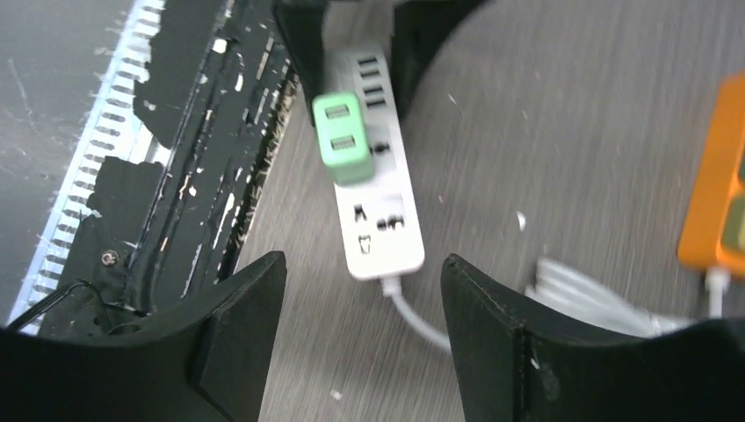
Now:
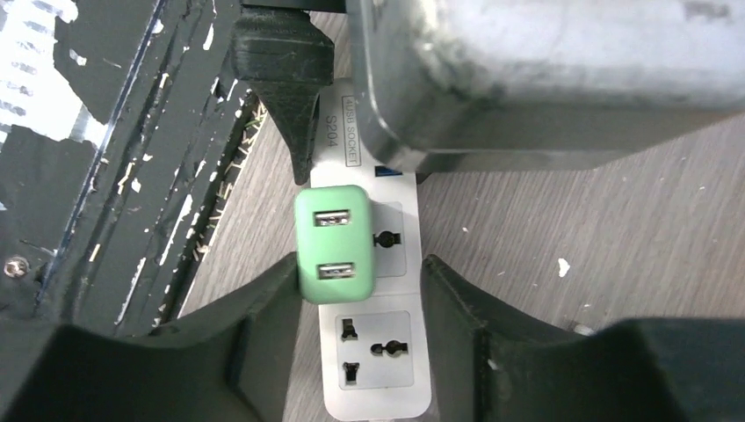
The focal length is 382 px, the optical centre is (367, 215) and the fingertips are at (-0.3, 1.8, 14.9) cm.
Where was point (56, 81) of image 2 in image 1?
[135, 123]
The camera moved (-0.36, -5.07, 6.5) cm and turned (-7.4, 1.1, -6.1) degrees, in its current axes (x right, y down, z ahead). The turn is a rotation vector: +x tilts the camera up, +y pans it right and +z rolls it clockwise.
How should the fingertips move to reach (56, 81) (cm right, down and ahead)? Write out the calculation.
Match in image 1: (135, 123)
Lens distortion: small
With the camera's turn undone = (135, 123) rotated by (7.4, -1.1, 6.1) degrees = (128, 41)
Disparity in x = 128 - 56 = 72 px
Pixels from centre = 128 - 367 = -239 px
Depth = (focal length * move right - pixels from centre * move ahead) / disparity = (382 * (-0.36) - (-239) * 6.5) / 72 = (-137.52 - (-1553.5)) / 72 = 1415.98 / 72 = 19.7 cm
Right of the camera ≈ -16.3 cm
Down from the camera ≈ -7.0 cm
Offset = (right, down, depth) - fingertips = (-16.3, -7.0, 19.7) - (-0.3, 1.8, 14.9) = (-16.0, -8.8, 4.8) cm
Is that point where the fingertips would close? no
